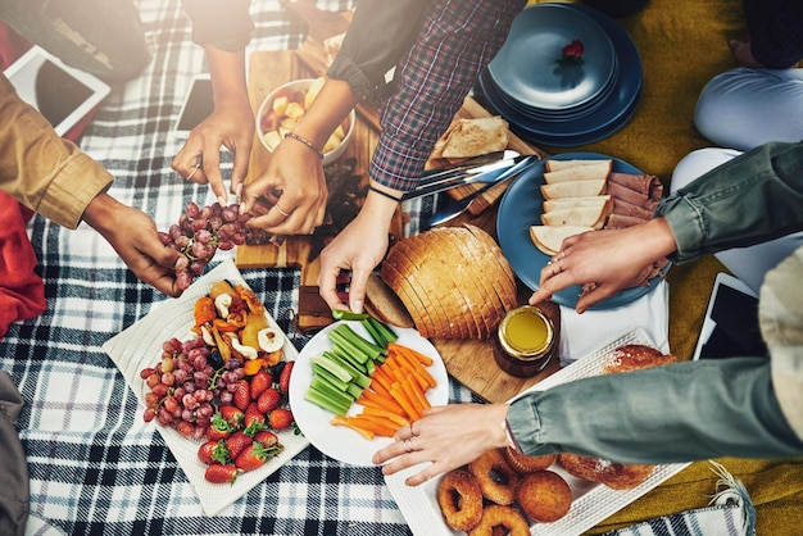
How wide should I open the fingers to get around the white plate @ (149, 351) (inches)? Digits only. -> 8.3
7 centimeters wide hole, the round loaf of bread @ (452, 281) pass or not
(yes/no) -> no
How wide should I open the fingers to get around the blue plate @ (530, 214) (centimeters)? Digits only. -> 20.2
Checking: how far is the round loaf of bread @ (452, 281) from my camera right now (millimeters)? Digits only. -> 1048
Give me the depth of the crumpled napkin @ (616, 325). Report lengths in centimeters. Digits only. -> 108.6
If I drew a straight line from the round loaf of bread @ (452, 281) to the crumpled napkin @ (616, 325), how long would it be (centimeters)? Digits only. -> 21.4
